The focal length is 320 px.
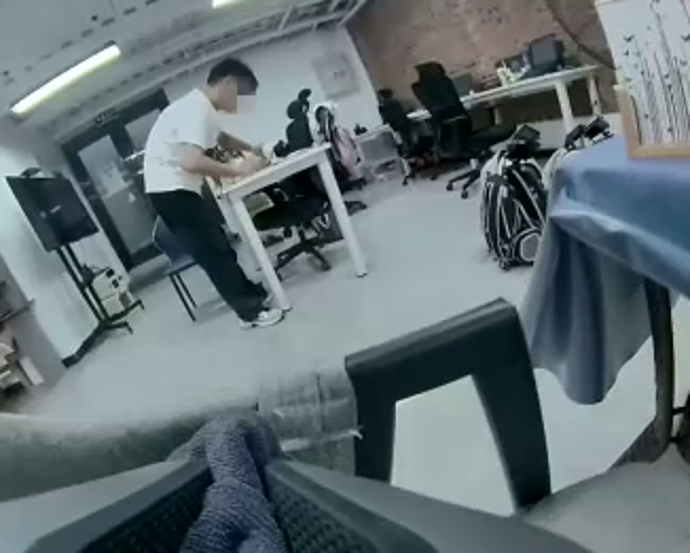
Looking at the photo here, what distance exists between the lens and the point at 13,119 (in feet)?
7.425

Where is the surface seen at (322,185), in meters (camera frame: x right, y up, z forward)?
(-0.136, 0.624, 2.192)

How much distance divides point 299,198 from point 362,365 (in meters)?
2.120

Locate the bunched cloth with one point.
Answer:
(235, 549)

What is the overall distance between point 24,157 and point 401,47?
498.2 cm

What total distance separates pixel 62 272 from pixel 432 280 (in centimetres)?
338.4

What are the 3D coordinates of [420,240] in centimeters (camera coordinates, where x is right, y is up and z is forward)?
(48.6, 23.1, 214.3)

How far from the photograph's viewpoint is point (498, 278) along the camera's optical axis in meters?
1.423

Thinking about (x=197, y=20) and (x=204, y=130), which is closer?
(x=204, y=130)

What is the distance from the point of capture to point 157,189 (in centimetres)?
134.7

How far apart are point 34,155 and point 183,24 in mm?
2440

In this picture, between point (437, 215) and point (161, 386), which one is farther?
point (437, 215)

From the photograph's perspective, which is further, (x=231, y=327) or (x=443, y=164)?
(x=443, y=164)

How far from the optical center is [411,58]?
403.1 cm

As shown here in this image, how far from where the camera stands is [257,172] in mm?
1560

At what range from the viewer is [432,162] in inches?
168.84

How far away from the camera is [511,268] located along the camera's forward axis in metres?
1.464

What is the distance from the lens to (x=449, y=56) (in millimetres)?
3526
